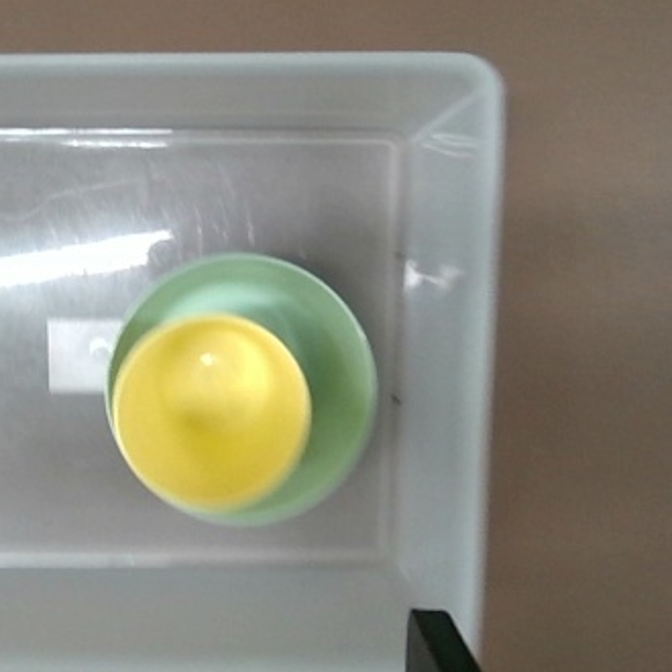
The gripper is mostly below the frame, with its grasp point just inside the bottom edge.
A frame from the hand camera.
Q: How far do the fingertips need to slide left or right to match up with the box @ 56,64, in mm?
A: 49 left
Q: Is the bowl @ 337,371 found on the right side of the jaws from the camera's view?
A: yes
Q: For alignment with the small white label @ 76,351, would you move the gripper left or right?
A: left
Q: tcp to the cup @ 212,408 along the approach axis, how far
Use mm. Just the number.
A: 146
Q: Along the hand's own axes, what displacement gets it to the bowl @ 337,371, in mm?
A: 59 right, then 41 up, then 185 forward
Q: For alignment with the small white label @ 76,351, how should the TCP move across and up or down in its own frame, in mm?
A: 63 left, then 46 up
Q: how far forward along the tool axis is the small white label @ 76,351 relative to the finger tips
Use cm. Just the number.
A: 23.2
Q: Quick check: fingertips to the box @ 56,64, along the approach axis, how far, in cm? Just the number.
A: 12.8
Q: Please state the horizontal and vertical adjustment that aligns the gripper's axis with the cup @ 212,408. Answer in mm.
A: 6 right, then 30 up
